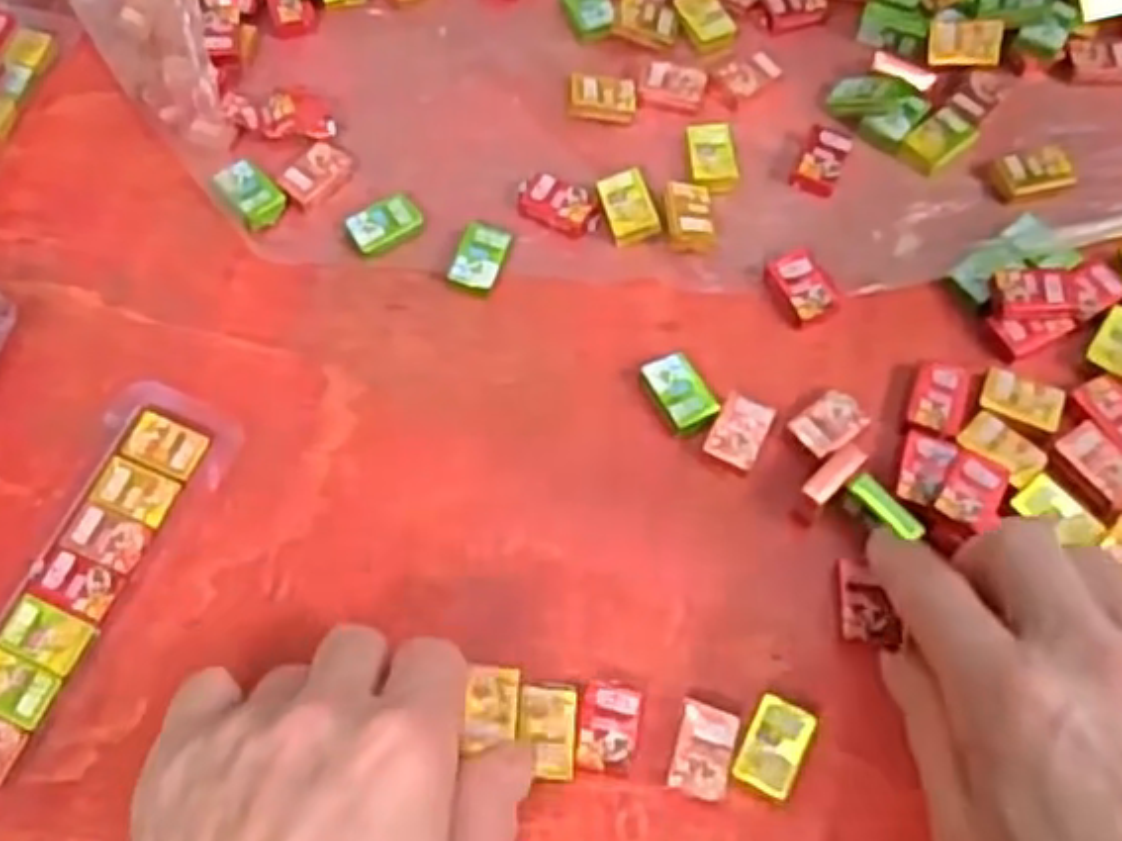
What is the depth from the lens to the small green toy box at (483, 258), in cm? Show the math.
Edges: (491, 224), (466, 291)
Real span parallel to the image plane ≈ 2.6 cm
Span in pixels = √((491 − 466)² + (291 − 224)²) = 72 px
Focal length ≈ 1220 px
Distance = focal length × real span / span in pixels = 1220 × 2.6 / 72 = 44.1 cm
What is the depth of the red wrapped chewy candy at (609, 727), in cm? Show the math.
Edges: (609, 682), (609, 772)
Real span parallel to the image plane ≈ 2.6 cm
Span in pixels = 772 − 682 = 90 px
Distance = focal length × real span / span in pixels = 1220 × 2.6 / 90 = 35.2 cm
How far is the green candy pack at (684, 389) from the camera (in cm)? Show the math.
Edges: (655, 358), (704, 428)
Real span parallel to the image plane ≈ 2.9 cm
Span in pixels = √((704 − 655)² + (428 − 358)²) = 85 px
Distance = focal length × real span / span in pixels = 1220 × 2.9 / 85 = 41.6 cm
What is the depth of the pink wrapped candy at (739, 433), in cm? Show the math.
Edges: (752, 399), (722, 464)
Real span parallel to the image plane ≈ 2.3 cm
Span in pixels = √((752 − 722)² + (464 − 399)²) = 72 px
Distance = focal length × real span / span in pixels = 1220 × 2.3 / 72 = 39.0 cm
